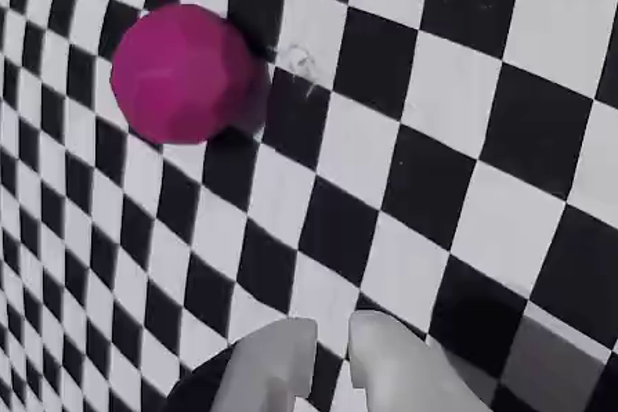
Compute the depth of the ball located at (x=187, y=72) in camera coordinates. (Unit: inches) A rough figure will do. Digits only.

6

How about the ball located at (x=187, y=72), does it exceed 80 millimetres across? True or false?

false

